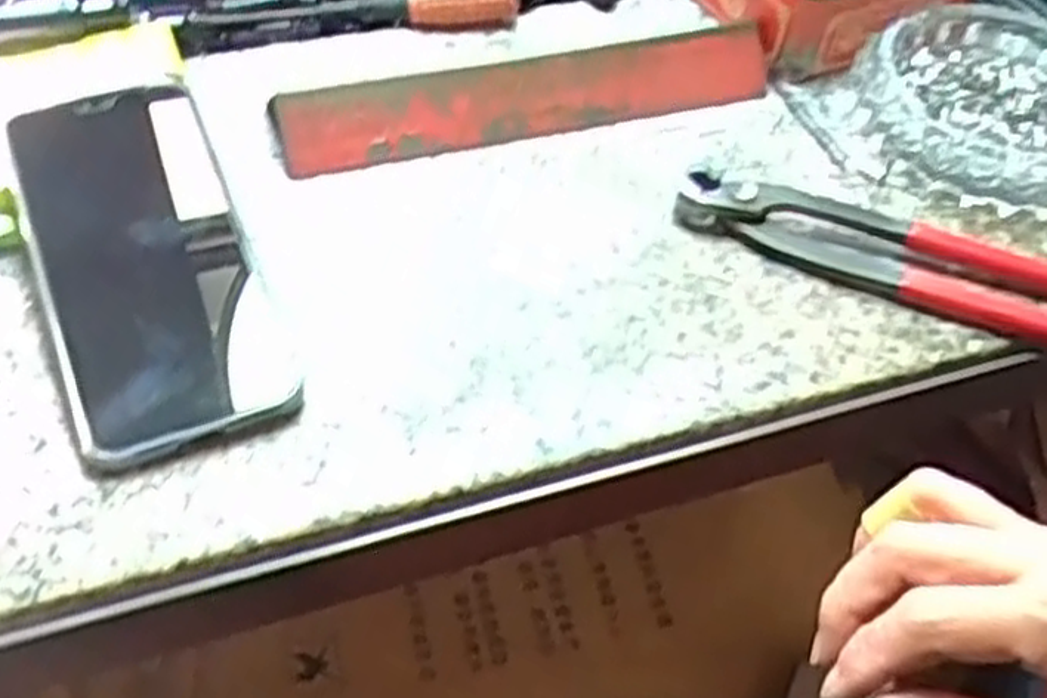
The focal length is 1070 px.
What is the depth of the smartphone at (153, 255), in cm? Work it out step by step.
Edge pixels: (98, 92), (195, 443)
Physical size parallel to the image plane ≈ 13.2 cm
Size in the image = √((195 − 98)² + (443 − 92)²) = 364 px
Distance from the camera = focal length × physical size ÷ size in the image = 1070 × 13.2 ÷ 364 = 38.8 cm
